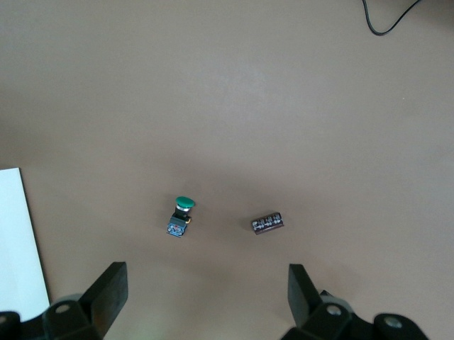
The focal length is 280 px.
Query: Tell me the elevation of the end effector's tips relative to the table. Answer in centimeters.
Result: roughly 41.1 centimeters
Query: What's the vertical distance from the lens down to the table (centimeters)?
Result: roughly 56.2 centimeters
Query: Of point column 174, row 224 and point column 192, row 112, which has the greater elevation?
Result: point column 174, row 224
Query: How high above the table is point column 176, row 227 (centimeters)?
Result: roughly 2.8 centimeters
